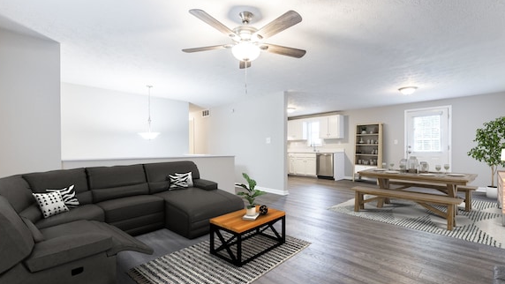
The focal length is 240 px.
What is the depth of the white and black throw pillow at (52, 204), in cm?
259.8
